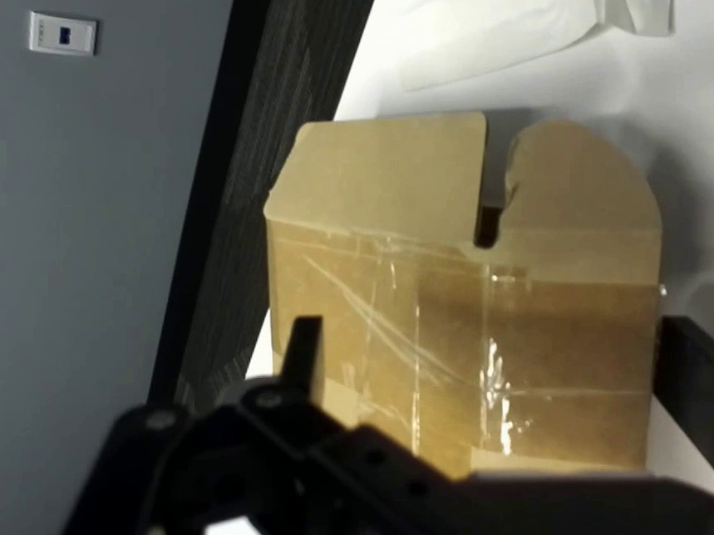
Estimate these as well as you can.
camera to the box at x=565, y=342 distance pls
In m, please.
Roughly 0.144 metres.

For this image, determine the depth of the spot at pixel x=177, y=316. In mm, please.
1824 millimetres or so.

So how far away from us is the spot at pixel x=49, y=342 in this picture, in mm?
It's roughly 1574 millimetres from the lens.

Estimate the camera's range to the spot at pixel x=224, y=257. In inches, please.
The depth is 67.1 inches.

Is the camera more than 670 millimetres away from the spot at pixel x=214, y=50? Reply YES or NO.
YES

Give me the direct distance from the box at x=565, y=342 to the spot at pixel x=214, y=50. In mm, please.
I get 1427 millimetres.

